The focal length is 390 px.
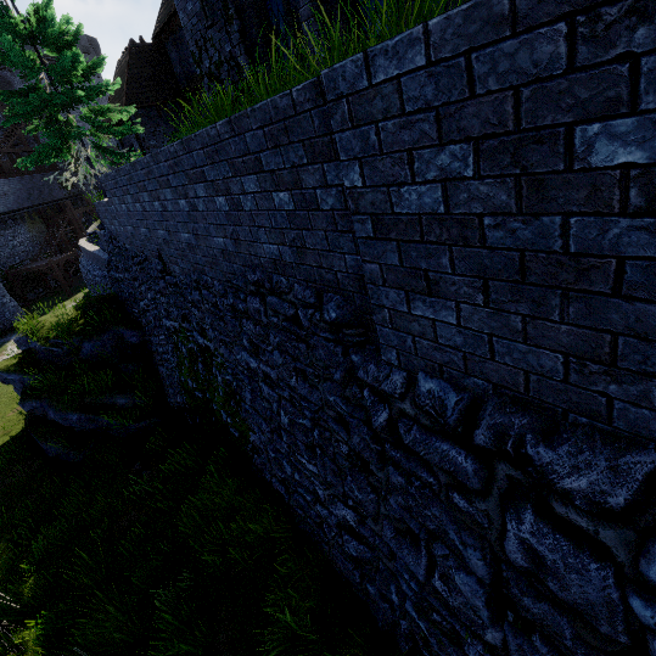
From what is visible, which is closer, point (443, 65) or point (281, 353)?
point (443, 65)

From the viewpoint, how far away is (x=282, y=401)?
5.47m

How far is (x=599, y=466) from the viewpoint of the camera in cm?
206

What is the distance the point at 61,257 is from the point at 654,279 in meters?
39.3

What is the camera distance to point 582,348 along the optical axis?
6.41 ft

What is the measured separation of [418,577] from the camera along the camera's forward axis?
3.82 m

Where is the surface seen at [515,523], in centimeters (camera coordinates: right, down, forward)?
(122, 126, 254)

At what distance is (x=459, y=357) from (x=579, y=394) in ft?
2.49

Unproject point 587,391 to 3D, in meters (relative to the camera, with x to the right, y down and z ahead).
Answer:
(1.37, 0.33, 2.04)

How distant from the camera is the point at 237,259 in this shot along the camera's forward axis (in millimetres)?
5295

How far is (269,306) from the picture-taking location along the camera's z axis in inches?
191

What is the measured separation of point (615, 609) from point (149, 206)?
8425 mm

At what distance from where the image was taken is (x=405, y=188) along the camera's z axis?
2356 millimetres

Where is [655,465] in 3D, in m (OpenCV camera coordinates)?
(1.62, 0.68, 1.91)

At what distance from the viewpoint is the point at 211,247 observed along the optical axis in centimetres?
591

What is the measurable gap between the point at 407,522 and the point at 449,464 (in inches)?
46.7

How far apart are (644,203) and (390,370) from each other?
2.22 metres

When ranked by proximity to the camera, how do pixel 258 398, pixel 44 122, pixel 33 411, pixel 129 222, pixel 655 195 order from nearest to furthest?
1. pixel 655 195
2. pixel 258 398
3. pixel 129 222
4. pixel 33 411
5. pixel 44 122

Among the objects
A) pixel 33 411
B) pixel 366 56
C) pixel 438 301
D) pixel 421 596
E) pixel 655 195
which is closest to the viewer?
pixel 655 195

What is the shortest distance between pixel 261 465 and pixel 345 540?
2497 mm

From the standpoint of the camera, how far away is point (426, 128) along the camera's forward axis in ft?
6.75

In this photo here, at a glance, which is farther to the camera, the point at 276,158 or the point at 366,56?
the point at 276,158

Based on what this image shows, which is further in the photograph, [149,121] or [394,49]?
[149,121]
